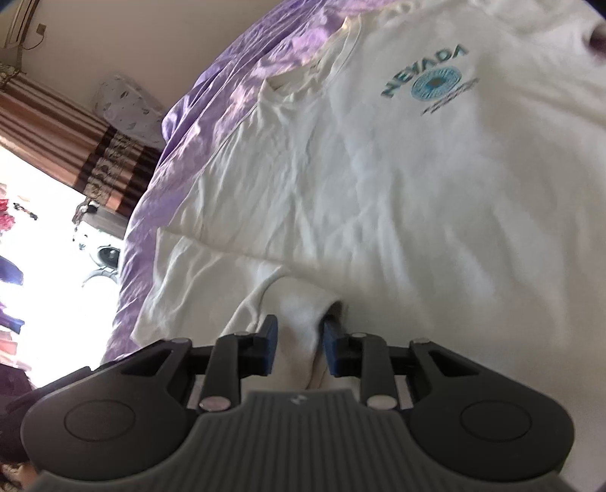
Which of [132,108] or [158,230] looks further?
[132,108]

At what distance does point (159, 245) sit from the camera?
1.508ft

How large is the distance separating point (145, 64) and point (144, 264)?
1.787m

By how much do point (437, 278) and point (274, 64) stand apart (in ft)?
1.591

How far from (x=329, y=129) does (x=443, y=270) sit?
19.3cm

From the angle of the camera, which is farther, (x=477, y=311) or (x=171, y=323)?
(x=171, y=323)

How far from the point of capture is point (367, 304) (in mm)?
155

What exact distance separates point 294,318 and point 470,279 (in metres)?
0.095

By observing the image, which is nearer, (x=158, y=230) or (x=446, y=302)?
(x=446, y=302)

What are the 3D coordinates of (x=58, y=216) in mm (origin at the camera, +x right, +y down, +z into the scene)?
(-1941, -304, 1661)

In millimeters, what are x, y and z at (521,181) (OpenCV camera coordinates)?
(115, -37, 110)

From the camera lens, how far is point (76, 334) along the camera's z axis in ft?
6.630

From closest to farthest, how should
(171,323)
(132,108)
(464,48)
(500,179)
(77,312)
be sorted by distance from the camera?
1. (500,179)
2. (464,48)
3. (171,323)
4. (132,108)
5. (77,312)

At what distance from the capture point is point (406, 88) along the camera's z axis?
0.207m

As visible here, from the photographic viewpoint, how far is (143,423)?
0.045 metres

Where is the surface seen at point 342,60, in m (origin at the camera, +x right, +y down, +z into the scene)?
(0.054, -0.237, 0.287)

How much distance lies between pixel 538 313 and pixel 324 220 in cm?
16.3

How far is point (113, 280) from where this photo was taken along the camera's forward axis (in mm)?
2131

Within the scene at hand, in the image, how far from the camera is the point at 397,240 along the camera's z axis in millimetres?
155

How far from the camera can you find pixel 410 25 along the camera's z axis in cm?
22.7

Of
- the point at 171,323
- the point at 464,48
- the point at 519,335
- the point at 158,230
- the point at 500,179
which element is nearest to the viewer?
the point at 519,335

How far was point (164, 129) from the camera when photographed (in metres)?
0.827

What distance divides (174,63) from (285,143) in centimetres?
182.4
